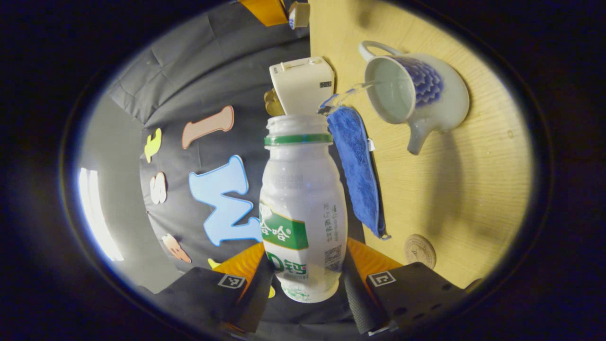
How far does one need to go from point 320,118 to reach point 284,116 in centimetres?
2.0

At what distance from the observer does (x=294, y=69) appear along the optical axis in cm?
29.7

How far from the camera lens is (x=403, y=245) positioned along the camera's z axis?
22.0 centimetres

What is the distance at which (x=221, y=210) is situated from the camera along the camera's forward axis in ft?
1.745

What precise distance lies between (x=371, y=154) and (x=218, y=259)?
2.513 feet

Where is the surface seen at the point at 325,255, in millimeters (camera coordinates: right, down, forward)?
(13, 58, 81)

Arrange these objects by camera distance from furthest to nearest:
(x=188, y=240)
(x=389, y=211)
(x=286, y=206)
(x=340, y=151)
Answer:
(x=188, y=240) → (x=340, y=151) → (x=389, y=211) → (x=286, y=206)

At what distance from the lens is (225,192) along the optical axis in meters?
0.538

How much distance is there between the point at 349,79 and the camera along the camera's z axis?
258 millimetres

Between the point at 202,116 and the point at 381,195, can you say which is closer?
the point at 381,195

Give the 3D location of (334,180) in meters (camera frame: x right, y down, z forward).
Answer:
(0.018, 0.004, 0.083)

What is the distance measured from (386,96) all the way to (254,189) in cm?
52.3

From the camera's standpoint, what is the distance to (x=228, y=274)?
0.209ft

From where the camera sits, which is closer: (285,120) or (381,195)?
(285,120)

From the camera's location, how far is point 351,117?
29.8cm

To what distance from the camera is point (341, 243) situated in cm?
8.8

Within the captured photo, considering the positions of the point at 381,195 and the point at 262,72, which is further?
the point at 262,72

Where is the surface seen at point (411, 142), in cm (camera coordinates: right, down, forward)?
(7.9, -2.5, 8.8)

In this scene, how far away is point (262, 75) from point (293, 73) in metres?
0.419

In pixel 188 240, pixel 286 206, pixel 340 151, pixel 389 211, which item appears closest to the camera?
pixel 286 206

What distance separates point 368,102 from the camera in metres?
0.233

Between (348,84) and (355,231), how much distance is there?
0.541 metres

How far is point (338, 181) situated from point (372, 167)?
0.806 ft
